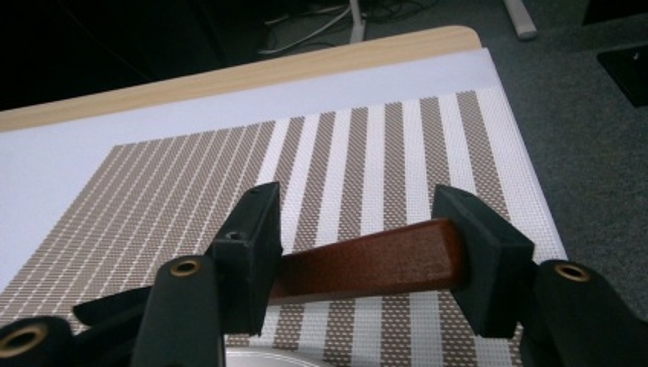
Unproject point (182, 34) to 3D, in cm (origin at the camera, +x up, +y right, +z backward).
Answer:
(60.9, -57.6, -135.2)

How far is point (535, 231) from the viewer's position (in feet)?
0.47

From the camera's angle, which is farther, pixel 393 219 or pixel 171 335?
pixel 393 219

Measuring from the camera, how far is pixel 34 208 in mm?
249

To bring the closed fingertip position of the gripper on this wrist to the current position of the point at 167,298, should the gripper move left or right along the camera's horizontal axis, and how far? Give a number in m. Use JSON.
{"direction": "left", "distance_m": 0.037}

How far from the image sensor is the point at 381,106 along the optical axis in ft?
0.74

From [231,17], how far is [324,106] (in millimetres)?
1527

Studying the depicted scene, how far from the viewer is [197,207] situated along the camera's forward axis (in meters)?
0.20

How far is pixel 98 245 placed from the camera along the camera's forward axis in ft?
0.67

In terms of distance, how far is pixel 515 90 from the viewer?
3.983ft

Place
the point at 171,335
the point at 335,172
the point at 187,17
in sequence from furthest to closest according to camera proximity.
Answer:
1. the point at 187,17
2. the point at 335,172
3. the point at 171,335

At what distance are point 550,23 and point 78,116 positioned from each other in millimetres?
1730

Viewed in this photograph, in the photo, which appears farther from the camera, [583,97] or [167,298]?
[583,97]

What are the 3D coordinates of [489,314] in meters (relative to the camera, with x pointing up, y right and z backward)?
(-0.029, 0.036, -0.072)

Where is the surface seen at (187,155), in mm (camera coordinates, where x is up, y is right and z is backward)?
(21, -100, -243)

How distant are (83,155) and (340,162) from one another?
0.759ft

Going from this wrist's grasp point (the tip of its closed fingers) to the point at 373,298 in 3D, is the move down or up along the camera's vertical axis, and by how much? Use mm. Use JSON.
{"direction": "down", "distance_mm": 43}

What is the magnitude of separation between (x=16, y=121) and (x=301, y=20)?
185.3cm

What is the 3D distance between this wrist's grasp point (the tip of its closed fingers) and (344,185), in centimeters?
7.5

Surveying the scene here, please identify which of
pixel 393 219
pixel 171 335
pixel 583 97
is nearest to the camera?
pixel 171 335

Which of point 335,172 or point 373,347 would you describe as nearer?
point 373,347

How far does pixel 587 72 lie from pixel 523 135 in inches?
15.09

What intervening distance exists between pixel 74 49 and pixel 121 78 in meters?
0.18

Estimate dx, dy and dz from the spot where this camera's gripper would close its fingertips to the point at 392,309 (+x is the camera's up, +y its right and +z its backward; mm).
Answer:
(-46, 20, -26)

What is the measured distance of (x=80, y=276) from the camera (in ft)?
0.63

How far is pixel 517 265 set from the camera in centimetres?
6.9

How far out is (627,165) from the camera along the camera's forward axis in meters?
0.93
